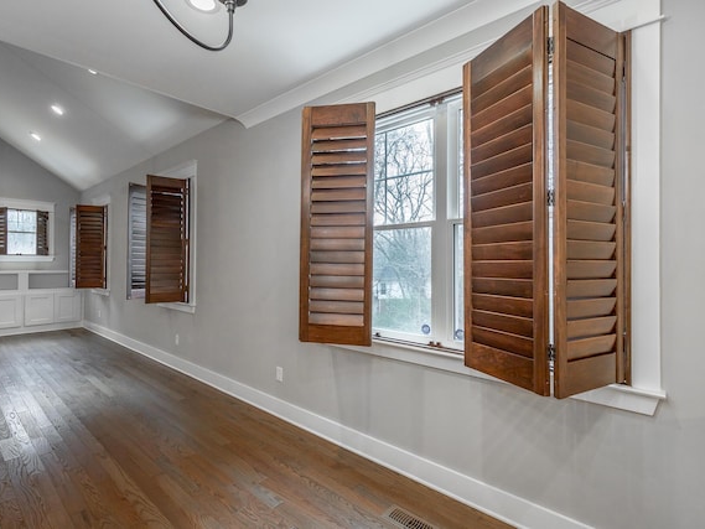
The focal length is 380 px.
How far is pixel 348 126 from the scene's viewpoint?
2.25 m

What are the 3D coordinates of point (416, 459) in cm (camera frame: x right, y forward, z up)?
(37, 218, -112)

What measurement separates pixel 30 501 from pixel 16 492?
0.49ft

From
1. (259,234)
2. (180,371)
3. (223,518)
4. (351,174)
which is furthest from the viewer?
(180,371)

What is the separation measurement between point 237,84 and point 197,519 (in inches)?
109

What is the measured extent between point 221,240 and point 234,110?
47.9 inches

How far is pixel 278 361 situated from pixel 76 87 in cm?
381

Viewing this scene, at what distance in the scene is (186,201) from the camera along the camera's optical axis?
411cm

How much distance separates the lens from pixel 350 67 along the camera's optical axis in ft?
8.27

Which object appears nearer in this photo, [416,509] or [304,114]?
[416,509]

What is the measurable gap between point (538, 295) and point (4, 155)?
8.56m

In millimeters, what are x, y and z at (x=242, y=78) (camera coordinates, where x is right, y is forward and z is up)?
(-800, 2695, 1344)

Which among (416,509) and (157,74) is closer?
(416,509)

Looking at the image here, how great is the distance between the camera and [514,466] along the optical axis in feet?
5.94

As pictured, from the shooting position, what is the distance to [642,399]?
4.85 feet

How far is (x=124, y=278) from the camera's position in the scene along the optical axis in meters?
5.39

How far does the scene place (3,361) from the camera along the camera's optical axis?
4593 millimetres

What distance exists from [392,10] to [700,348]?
6.61ft

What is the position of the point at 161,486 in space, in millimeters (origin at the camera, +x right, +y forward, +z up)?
(-1061, 2052, -1230)

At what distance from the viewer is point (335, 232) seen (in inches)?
88.9

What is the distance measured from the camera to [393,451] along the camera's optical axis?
2.29m

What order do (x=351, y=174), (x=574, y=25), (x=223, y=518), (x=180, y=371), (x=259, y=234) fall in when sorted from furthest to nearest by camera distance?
(x=180, y=371) > (x=259, y=234) > (x=351, y=174) > (x=223, y=518) > (x=574, y=25)

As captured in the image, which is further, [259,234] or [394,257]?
[259,234]
